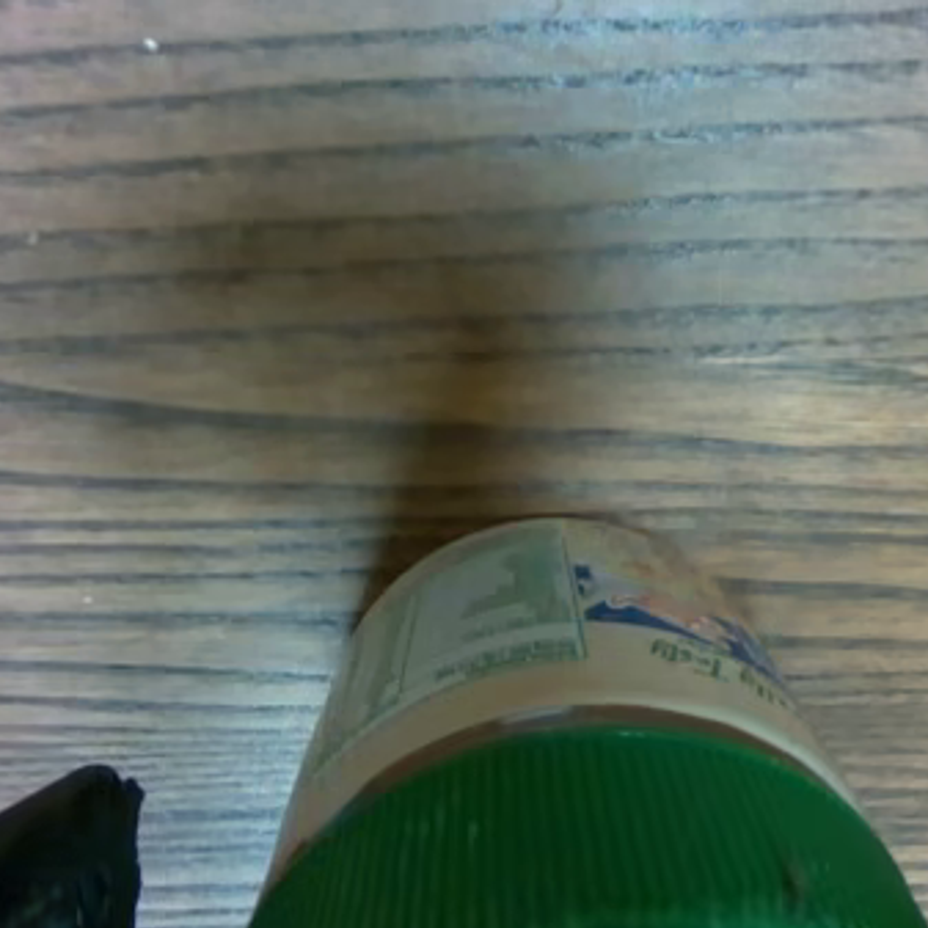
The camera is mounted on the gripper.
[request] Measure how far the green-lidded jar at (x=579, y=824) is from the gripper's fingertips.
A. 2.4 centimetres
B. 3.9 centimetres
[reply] A.
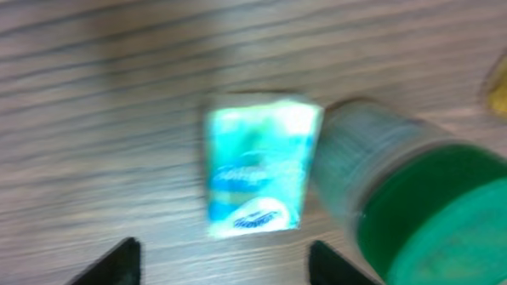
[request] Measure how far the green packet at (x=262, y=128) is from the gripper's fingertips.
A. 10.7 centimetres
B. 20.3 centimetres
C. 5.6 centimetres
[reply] C.
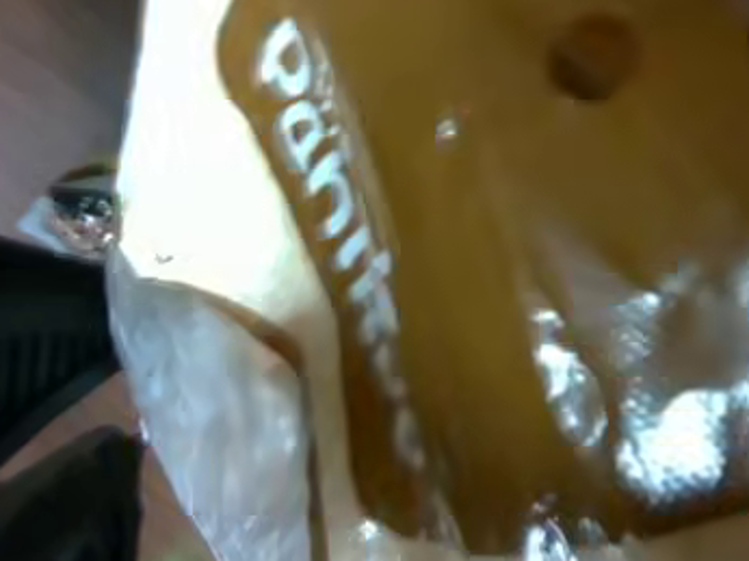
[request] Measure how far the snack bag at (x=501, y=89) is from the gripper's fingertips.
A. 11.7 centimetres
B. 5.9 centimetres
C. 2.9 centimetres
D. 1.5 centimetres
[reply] B.
